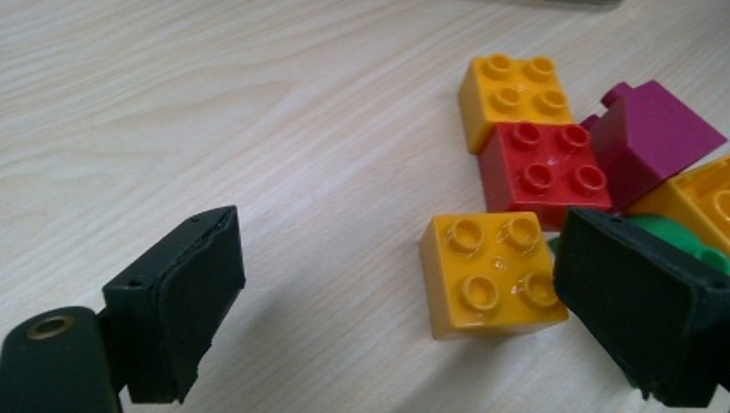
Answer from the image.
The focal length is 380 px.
Q1. How far off is the green brick @ (680, 236) from whoever took this picture? No need to be exact.
A1. 0.11m

Q2. how far away is the point at (446, 339) from the camera in this shot
No need to be exact.
A2. 0.11m

Q3. Please tell me the depth of the yellow block @ (491, 276) as seen from the camera. No need to be exact.
A3. 0.10m

